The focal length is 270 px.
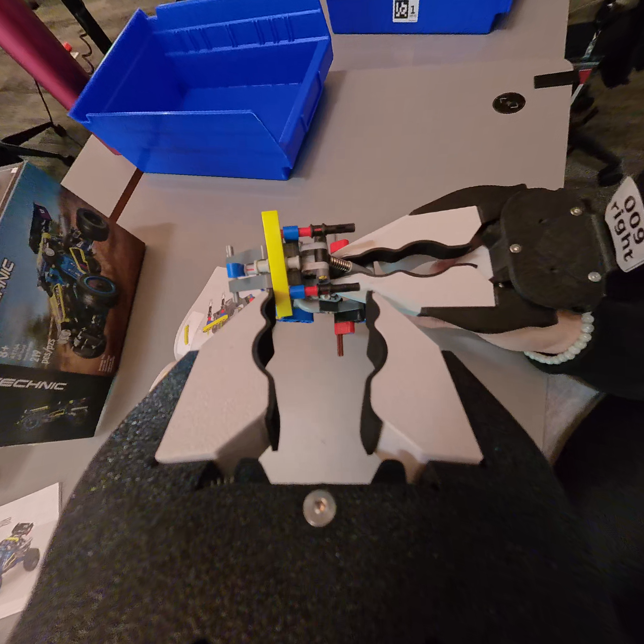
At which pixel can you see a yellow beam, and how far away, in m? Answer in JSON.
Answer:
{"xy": [277, 265], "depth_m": 0.143}

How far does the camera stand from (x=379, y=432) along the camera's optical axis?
0.070m

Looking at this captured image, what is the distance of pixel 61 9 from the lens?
2.630 meters

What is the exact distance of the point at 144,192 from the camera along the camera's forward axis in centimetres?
43.0

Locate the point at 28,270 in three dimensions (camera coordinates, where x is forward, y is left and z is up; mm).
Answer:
(254, 276, 48)

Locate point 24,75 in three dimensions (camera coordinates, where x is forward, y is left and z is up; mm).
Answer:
(2355, 2592, 2147)

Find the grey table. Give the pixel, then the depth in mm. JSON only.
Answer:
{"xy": [418, 146], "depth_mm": 342}

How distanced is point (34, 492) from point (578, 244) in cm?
54.8

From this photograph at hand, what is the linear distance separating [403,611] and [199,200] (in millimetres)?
463

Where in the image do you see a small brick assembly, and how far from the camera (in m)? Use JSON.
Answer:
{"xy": [300, 265], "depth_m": 0.150}

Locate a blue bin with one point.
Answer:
[209, 104]

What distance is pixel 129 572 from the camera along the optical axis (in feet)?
0.138

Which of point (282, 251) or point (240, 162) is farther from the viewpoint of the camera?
point (240, 162)

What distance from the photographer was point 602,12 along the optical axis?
57.9 centimetres

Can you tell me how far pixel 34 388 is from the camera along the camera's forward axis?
25.5cm

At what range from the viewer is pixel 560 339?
0.589 ft

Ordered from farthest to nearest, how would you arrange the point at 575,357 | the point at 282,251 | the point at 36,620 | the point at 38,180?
1. the point at 38,180
2. the point at 575,357
3. the point at 282,251
4. the point at 36,620

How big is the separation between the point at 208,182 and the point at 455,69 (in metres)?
0.379

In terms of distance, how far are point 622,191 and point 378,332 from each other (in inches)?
5.86

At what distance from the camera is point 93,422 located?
308 millimetres

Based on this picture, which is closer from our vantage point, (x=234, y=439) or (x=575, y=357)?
(x=234, y=439)
